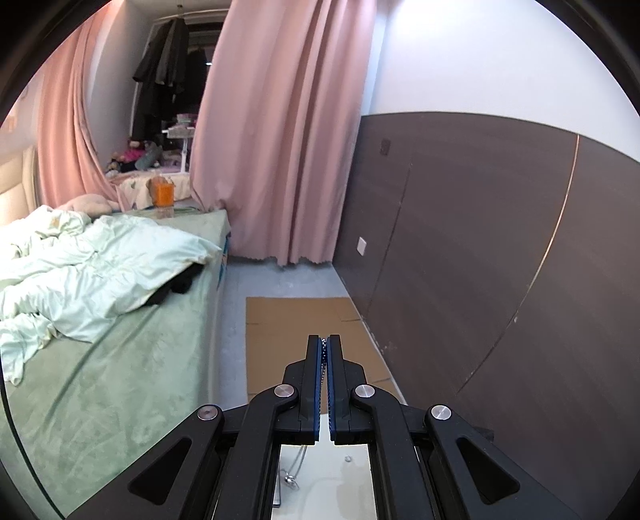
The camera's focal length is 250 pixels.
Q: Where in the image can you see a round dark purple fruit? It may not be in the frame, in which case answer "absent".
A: absent
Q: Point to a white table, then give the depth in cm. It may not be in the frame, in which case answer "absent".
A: column 331, row 480, 33.3 centimetres
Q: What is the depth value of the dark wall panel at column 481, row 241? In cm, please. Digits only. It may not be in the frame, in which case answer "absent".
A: 64.5
